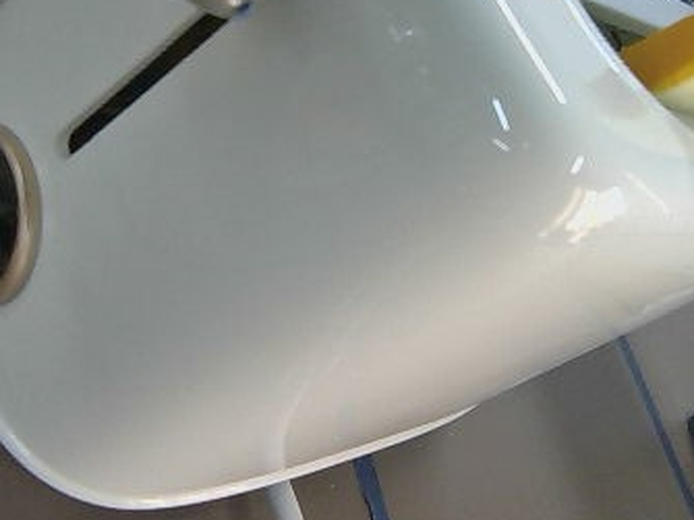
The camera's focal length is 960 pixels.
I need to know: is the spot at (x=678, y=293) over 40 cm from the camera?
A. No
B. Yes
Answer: A
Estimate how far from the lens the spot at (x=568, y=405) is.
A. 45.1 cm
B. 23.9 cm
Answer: A
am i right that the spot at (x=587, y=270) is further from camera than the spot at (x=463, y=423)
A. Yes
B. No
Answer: B
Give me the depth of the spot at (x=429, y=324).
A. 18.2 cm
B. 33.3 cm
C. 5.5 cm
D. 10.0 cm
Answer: A
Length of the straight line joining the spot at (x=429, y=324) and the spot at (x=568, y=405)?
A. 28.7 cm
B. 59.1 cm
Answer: A
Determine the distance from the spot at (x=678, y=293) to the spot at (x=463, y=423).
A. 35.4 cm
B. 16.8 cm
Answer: B
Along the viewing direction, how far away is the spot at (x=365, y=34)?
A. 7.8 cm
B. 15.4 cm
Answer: B
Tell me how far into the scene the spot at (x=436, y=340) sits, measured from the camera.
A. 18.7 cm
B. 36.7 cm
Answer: A
